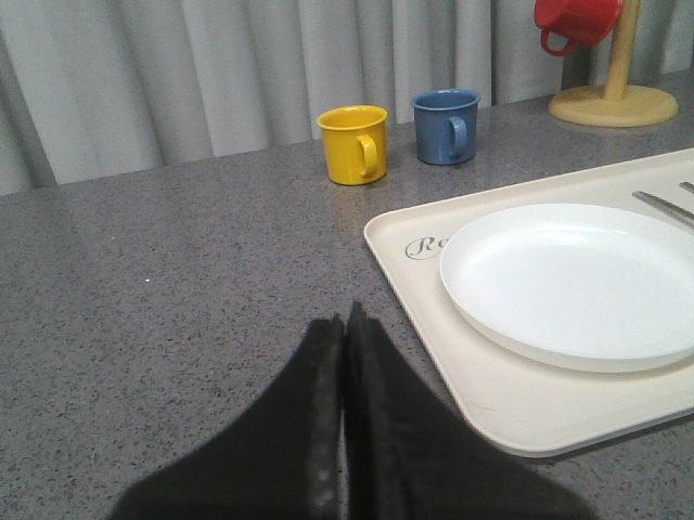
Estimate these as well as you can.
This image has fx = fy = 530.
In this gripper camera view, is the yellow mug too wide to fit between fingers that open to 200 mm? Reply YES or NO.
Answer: NO
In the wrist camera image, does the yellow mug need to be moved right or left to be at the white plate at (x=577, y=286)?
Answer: Right
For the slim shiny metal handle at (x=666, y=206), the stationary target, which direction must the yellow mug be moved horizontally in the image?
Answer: Right
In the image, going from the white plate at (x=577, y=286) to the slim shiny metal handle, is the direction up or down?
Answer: Up
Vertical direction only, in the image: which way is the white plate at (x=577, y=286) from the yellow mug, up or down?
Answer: Down
